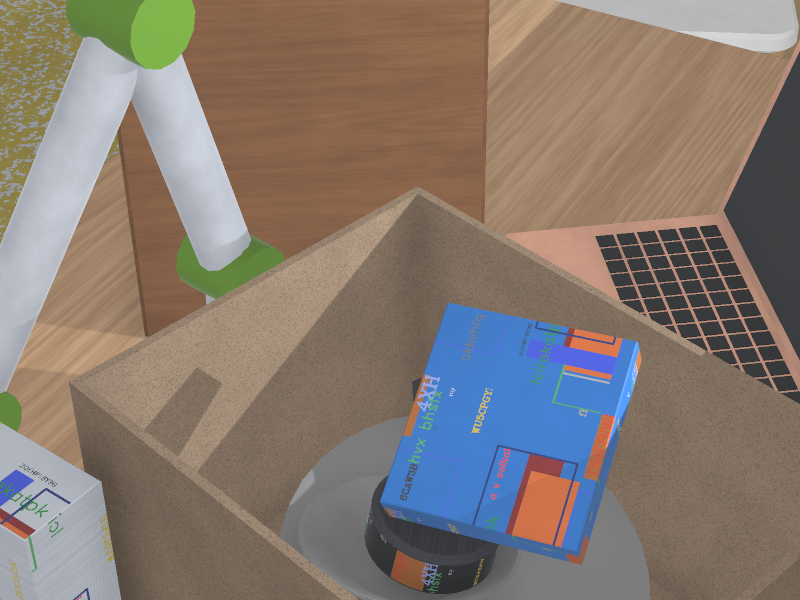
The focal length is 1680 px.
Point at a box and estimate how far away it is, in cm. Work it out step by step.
Position in the image: (513, 432)
Endpoints: (479, 538), (542, 322)
Apparent span = √((542 - 479)² + (538 - 322)²) = 225 px
Physical span ≈ 13.9 cm
Distance = focal length × physical span / apparent span = 1680 × 13.9 / 225 = 103.8 cm
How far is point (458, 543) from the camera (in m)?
1.028
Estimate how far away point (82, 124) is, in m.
1.081
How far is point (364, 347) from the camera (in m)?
1.225
